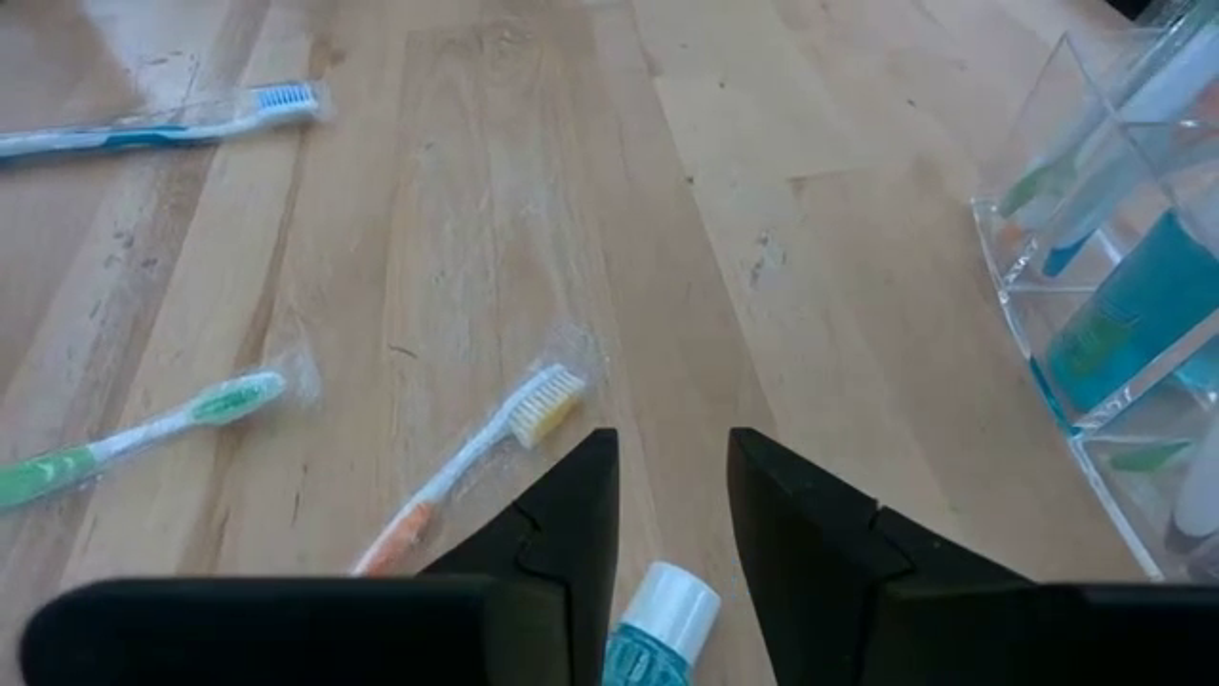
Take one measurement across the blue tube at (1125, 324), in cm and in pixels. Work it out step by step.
Real size ≈ 2.8 cm
Opposite edges: (1095, 291), (1155, 357)
Size in pixels = √((1155 - 1095)² + (357 - 291)²) = 89 px
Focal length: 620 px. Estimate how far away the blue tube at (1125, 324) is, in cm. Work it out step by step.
Distance from the camera = focal length × real size / size in pixels = 620 × 2.8 / 89 = 19.5 cm
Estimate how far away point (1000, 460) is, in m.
0.207
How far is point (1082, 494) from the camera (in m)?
0.199
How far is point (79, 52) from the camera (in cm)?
37.7
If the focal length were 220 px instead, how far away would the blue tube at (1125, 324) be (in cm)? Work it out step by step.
Distance from the camera = focal length × real size / size in pixels = 220 × 2.8 / 89 = 6.9 cm
